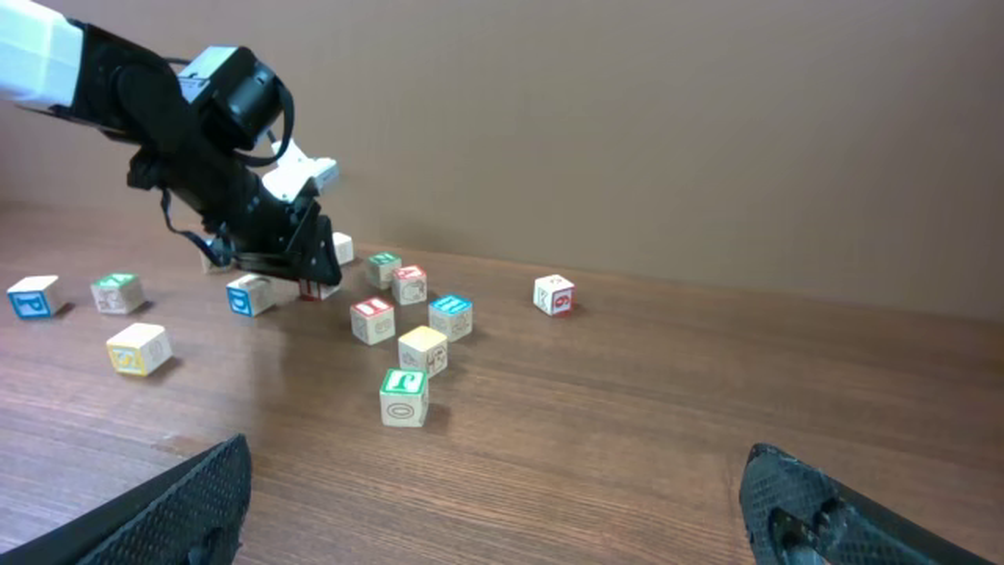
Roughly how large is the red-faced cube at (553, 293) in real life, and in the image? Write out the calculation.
True span ≈ 4.0 cm
Opposite edges: (553, 275), (553, 314)
Span in pixels = 314 - 275 = 39 px
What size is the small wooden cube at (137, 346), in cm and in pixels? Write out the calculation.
True span ≈ 4.4 cm
Opposite edges: (128, 326), (151, 373)
Span in pixels = √((151 - 128)² + (373 - 326)²) = 52 px
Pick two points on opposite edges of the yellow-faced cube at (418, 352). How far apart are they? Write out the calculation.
True span ≈ 3.8 cm
Opposite edges: (399, 352), (446, 352)
Span in pixels = 446 - 399 = 47 px
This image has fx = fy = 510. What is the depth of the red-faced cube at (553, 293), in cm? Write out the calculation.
Depth = focal length · true span / span in pixels = 510 · 4.0 / 39 = 52.3 cm
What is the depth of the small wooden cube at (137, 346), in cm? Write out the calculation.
Depth = focal length · true span / span in pixels = 510 · 4.4 / 52 = 43.2 cm
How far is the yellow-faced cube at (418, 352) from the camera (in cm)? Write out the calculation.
Depth = focal length · true span / span in pixels = 510 · 3.8 / 47 = 41.2 cm
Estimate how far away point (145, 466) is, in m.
0.322
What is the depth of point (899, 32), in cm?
45.9
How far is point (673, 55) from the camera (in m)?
0.510
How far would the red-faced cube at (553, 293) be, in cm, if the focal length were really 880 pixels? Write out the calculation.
Depth = focal length · true span / span in pixels = 880 · 4.0 / 39 = 90.3 cm
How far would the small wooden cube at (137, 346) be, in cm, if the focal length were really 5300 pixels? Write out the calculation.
Depth = focal length · true span / span in pixels = 5300 · 4.4 / 52 = 448.5 cm
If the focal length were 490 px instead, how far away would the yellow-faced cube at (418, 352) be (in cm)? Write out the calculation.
Depth = focal length · true span / span in pixels = 490 · 3.8 / 47 = 39.6 cm
